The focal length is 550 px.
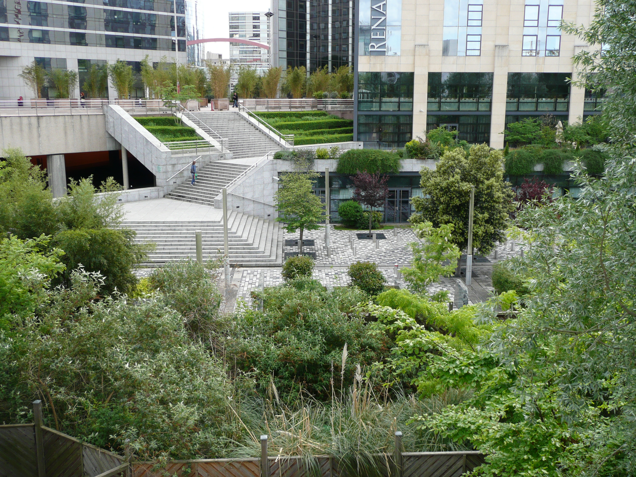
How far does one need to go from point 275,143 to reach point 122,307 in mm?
30374

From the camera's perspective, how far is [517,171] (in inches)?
1287

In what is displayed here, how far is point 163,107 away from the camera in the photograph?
4062 centimetres

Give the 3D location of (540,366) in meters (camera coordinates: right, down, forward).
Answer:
(2.55, 1.47, 6.36)

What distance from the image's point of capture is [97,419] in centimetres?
773

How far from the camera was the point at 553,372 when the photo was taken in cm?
649

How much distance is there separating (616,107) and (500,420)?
16.8 ft

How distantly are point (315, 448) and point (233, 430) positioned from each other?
54.8 inches

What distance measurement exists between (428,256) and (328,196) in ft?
51.6

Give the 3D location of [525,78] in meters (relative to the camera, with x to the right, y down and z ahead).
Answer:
(13.31, -10.26, 35.44)

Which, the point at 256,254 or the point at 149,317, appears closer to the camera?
the point at 149,317

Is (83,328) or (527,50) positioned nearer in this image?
(83,328)

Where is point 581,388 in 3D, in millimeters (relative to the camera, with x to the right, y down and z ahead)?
(2710, 1542, 5691)

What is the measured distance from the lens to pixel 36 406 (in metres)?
7.40

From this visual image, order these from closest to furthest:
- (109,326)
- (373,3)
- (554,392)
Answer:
1. (554,392)
2. (109,326)
3. (373,3)

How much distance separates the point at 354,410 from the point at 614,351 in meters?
4.22

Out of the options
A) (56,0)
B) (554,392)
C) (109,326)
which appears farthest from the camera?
(56,0)

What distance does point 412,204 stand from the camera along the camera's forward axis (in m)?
23.8

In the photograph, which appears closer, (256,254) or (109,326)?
(109,326)

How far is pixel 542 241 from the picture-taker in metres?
6.39

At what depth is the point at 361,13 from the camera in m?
34.3

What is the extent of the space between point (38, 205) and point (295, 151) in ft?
55.9

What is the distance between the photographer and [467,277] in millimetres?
21266
